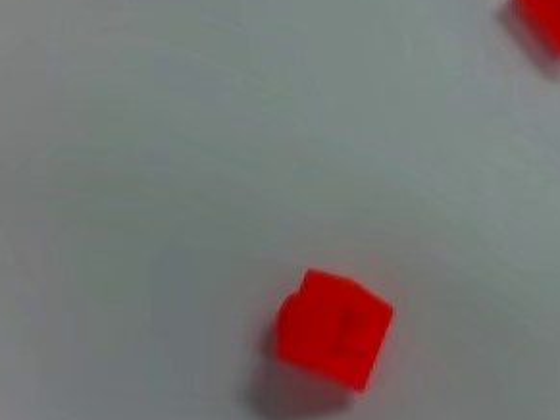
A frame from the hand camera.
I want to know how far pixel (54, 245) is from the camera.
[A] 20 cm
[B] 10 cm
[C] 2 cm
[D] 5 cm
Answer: [A] 20 cm
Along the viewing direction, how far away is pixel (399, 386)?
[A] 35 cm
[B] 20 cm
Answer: [B] 20 cm
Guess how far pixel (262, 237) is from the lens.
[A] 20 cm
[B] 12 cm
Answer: [A] 20 cm
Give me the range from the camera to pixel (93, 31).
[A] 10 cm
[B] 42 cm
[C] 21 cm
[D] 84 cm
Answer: [C] 21 cm
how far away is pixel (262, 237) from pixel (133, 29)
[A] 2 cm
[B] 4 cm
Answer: [B] 4 cm
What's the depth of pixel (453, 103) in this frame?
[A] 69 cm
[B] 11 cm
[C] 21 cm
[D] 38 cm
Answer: [C] 21 cm
